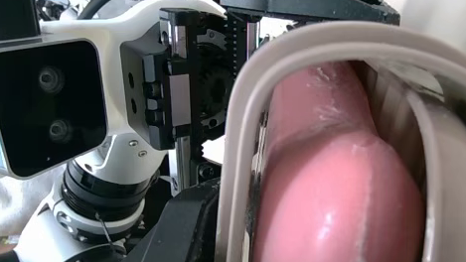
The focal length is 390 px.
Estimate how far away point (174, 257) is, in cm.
6.2
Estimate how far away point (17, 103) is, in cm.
12.0
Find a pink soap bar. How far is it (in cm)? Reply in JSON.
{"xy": [341, 223], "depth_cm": 5.5}
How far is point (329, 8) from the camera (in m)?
0.090
